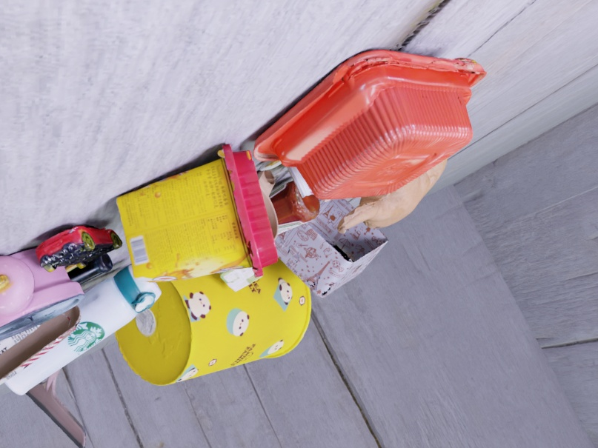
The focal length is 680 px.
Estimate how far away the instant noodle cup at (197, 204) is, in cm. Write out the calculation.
Edge pixels: (120, 218), (275, 218)
True size across the view ~ 14.0 cm
Size in pixels = 275 - 120 = 155 px
Distance = focal length * true size / size in pixels = 680 * 14.0 / 155 = 61.4 cm
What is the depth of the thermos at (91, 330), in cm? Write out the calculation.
Edge pixels: (6, 386), (152, 281)
True size across the view ~ 23.5 cm
Size in pixels = sqrt((152 - 6)**2 + (386 - 281)**2) = 180 px
Distance = focal length * true size / size in pixels = 680 * 23.5 / 180 = 88.8 cm
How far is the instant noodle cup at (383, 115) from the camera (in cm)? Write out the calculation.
Edge pixels: (302, 177), (476, 61)
True size across the view ~ 18.8 cm
Size in pixels = sqrt((476 - 302)**2 + (177 - 61)**2) = 209 px
Distance = focal length * true size / size in pixels = 680 * 18.8 / 209 = 61.2 cm
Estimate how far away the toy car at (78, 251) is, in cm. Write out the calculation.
Edge pixels: (40, 264), (117, 234)
True size across the view ~ 7.7 cm
Size in pixels = sqrt((117 - 40)**2 + (264 - 234)**2) = 83 px
Distance = focal length * true size / size in pixels = 680 * 7.7 / 83 = 63.1 cm
